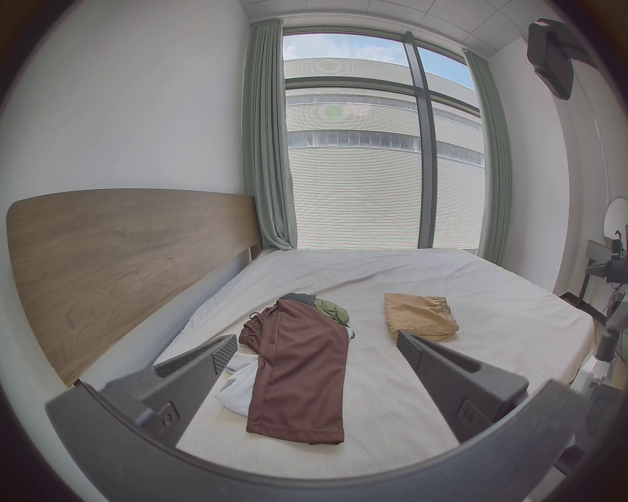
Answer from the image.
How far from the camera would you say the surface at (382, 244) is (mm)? ~1617 millimeters
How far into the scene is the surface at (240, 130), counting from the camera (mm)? ~1163 millimeters
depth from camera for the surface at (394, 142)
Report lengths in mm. ~1363 millimeters
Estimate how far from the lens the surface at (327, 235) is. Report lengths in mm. ~1586 millimeters
